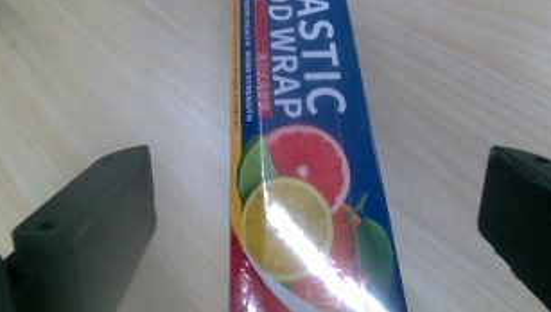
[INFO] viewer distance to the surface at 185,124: 20.3 cm
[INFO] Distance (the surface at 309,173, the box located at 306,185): 0.4 cm
